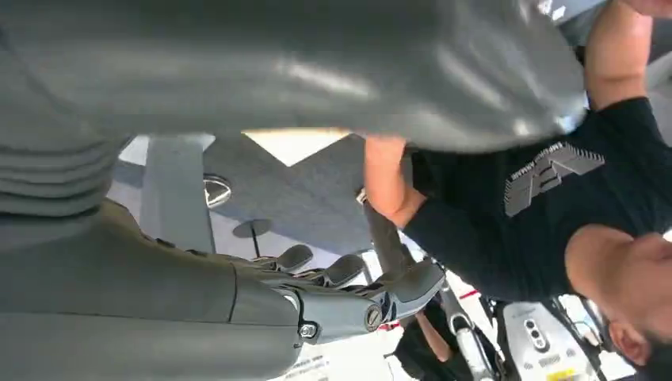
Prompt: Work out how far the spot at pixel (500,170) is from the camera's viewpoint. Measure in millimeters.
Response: 726 millimetres

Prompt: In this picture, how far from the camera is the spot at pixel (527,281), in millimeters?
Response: 669 millimetres

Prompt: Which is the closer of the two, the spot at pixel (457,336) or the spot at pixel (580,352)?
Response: The spot at pixel (580,352)

